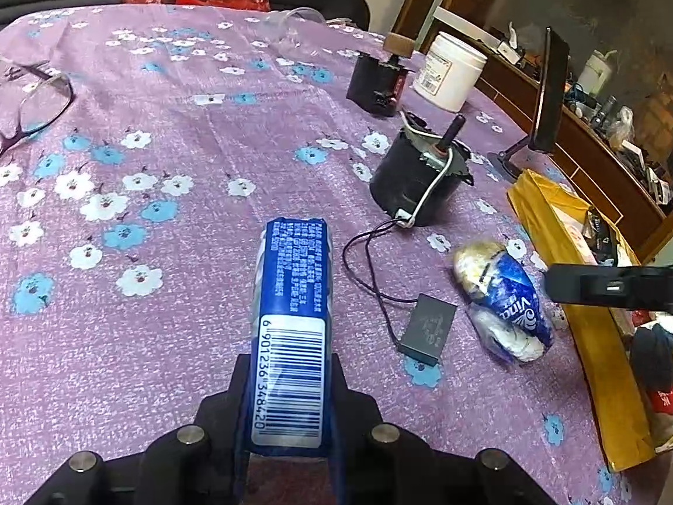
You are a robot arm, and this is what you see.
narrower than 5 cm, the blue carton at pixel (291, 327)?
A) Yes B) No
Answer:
A) Yes
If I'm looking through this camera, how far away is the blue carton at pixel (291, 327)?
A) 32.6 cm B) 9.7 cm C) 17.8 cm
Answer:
B) 9.7 cm
